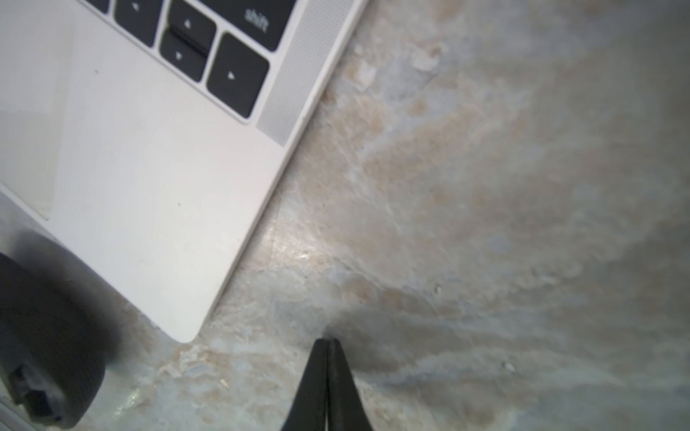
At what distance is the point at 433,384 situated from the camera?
93mm

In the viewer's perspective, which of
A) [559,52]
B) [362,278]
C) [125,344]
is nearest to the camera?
[559,52]

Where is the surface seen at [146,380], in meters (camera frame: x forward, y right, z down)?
(0.140, -0.106, 0.089)

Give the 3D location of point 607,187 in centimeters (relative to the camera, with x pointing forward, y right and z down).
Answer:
(6.5, 7.5, -0.7)

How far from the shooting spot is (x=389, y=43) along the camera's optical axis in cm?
6.7

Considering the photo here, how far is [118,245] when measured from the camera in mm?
106

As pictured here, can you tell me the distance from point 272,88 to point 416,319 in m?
0.09

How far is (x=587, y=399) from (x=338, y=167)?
0.358 ft

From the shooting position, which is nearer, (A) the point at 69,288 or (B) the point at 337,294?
(B) the point at 337,294

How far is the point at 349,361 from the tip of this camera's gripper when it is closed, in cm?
1.0

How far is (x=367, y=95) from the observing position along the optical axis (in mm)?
72

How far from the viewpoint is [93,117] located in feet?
0.31

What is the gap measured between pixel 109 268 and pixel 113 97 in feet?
0.23

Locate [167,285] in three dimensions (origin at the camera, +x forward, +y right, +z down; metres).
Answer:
(0.105, -0.070, 0.028)

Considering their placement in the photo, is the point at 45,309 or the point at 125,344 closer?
the point at 45,309

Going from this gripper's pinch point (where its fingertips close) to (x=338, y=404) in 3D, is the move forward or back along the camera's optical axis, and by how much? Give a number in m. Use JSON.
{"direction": "back", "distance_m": 0.031}

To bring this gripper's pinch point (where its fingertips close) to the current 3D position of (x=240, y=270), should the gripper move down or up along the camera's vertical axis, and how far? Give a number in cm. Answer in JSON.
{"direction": "up", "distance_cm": 2.9}

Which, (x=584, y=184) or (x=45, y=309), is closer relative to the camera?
(x=584, y=184)

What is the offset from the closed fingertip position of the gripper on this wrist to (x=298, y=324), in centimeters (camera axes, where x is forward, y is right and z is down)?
(0.6, -1.4, -0.8)

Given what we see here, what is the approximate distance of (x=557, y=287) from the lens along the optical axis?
2.91 inches

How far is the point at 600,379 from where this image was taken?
77 mm

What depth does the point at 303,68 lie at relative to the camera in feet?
0.23

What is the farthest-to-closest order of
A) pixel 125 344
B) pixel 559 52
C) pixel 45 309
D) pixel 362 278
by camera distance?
1. pixel 125 344
2. pixel 45 309
3. pixel 362 278
4. pixel 559 52

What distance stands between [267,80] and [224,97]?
0.052 feet

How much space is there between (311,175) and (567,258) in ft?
0.27

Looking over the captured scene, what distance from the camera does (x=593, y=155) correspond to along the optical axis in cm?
6.4

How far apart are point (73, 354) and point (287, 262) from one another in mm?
115
